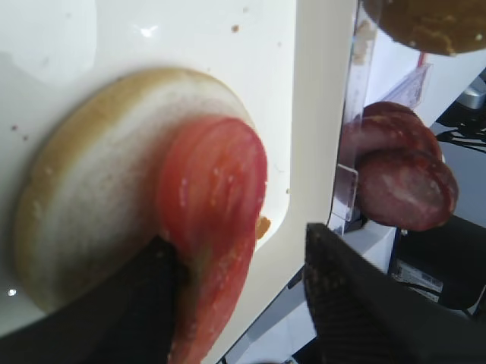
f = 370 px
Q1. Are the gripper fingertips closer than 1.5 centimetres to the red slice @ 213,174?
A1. No

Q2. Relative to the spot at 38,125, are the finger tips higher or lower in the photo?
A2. Lower

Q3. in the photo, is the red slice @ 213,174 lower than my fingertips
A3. No

